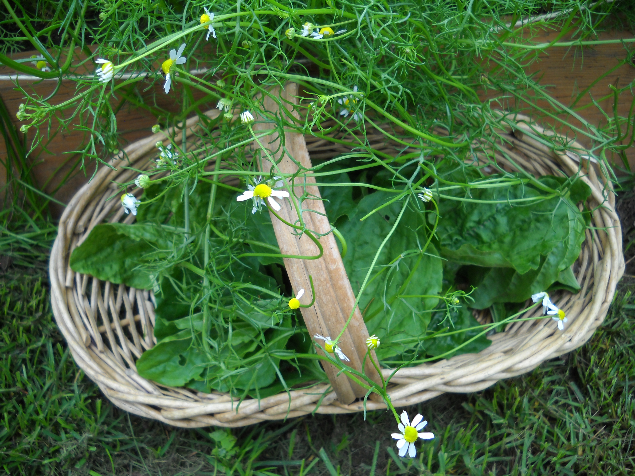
<question>Which one's further back, the chamomile flower at pixel (263, 194) or the dark green leaf at pixel (120, 252)?</question>
<answer>dark green leaf</answer>
<question>What's the depth of the broad green leaf at pixel (392, 273) in this frame? I need it in centimeters. Just the number.</question>
<answer>48.7</answer>
<question>Could you check if point (66, 232) is closer to the camera than 70 centimetres?</question>
<answer>Yes</answer>
<question>What's the depth of point (519, 224) in this frame? I need it in centimeters. Just the number.</question>
<answer>51.3</answer>
<question>the depth at point (114, 250)? I need it in centimeters. Just the number.</question>
<answer>52.9</answer>
<question>How far does the camera sit from point (615, 26)? I need it in centimeters. Just the number.</question>
<answer>56.8</answer>
